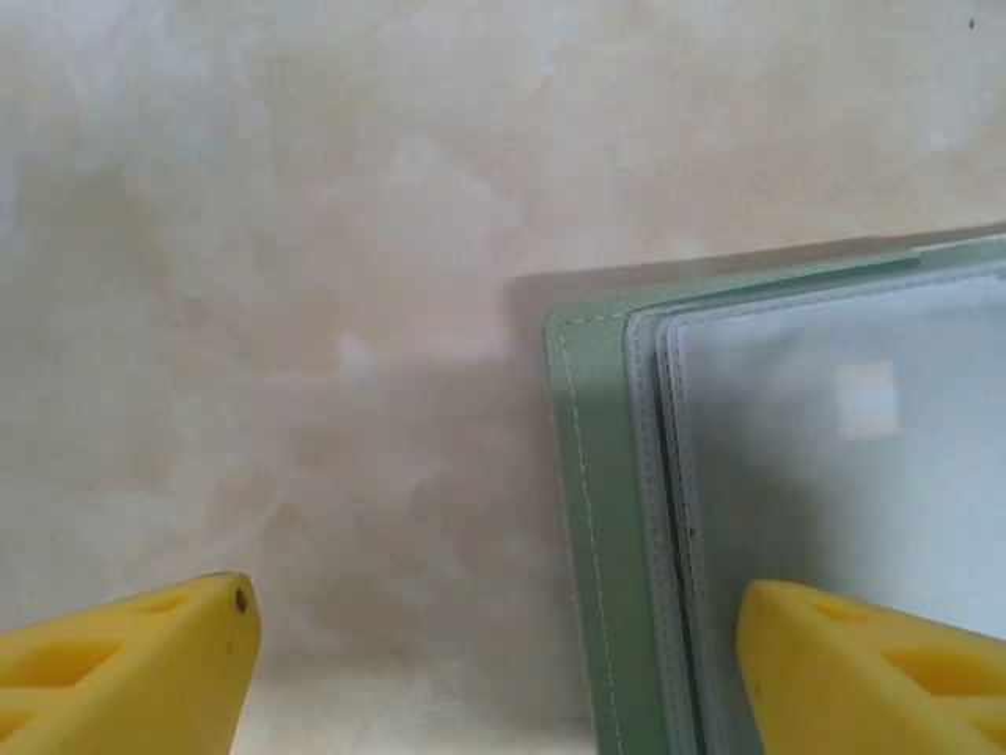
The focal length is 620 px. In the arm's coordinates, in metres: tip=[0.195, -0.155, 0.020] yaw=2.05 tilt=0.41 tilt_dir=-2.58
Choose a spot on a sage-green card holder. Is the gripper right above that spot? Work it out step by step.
Sage-green card holder: at (794, 423)
Spot straight below the gripper: (500, 579)
Gap right in the picture ≈ 0.046 m
Gap up in the picture ≈ 0.028 m
Picture right, in the arm's axes = (cos(yaw), sin(yaw)) = (cos(2.05), sin(2.05)) = (-0.461, 0.887)
Picture up, in the arm's axes = (-sin(yaw), cos(yaw)) = (-0.887, -0.461)
Move = gap right · picture right + gap up · picture up = 0.046 · (-0.461, 0.887) + 0.028 · (-0.887, -0.461) = (-0.046, 0.028) m
Goal = tip + move = (0.195, -0.155) + (-0.046, 0.028) = (0.149, -0.127) m
Length of the move = √((-0.046)² + 0.028²) = 0.054 m
Lined up (within 0.02 m)? 0.054 ≥ 0.02, so no
